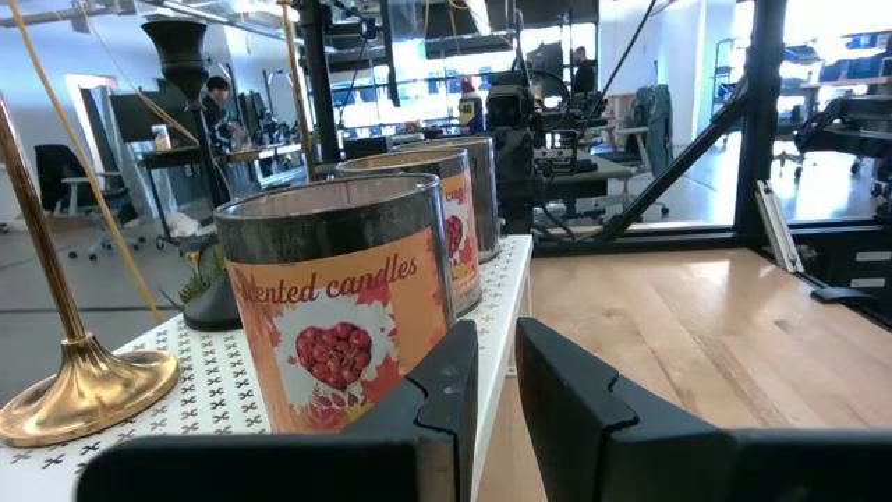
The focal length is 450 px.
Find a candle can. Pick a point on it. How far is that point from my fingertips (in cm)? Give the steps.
Where the fingertips would meet: pixel (491, 334), depth ≈ 11.0 cm
Candle can: pixel (332, 243), depth ≈ 11.9 cm
Ahead = object depth − fingertip depth = 11.9 − 11.0 = 0.9 cm
Right of the fingertips ≈ -4.1 cm
Down from the fingertips ≈ -2.2 cm
Total distance = √(ahead² + right² + down²) = √(0.9² + (-4.1)² + (-2.2)²) = 4.7 cm
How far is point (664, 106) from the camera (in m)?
3.828
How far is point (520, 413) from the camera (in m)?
0.378
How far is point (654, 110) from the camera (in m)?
3.841
